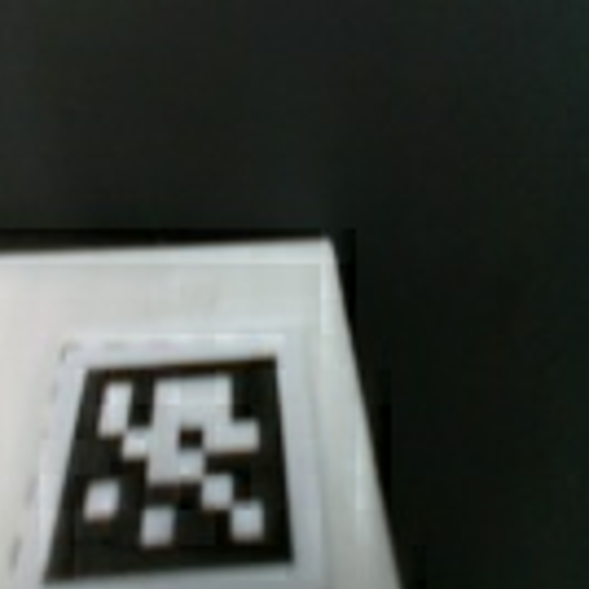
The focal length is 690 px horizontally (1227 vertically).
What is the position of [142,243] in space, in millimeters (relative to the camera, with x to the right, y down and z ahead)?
(-20, -4, 91)

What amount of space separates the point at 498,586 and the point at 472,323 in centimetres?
2.5

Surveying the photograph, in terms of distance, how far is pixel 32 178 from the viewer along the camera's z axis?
8.9 centimetres

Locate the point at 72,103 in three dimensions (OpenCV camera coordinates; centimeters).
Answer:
(-2.8, -1.4, 8.7)

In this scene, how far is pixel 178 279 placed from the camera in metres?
0.09

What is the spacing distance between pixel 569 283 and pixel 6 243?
0.07 meters

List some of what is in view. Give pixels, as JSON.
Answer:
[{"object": "square black-and-white tag", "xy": [186, 472]}]

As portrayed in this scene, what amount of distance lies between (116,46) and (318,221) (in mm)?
28

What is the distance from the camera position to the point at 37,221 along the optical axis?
91 mm

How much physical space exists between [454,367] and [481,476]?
0.01 metres

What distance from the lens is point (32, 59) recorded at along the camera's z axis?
0.09 metres

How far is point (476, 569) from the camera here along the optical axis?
0.331 feet

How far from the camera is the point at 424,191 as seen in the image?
8.8 centimetres

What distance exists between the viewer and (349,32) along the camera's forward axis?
8.3 centimetres

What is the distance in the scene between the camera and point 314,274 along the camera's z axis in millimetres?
86
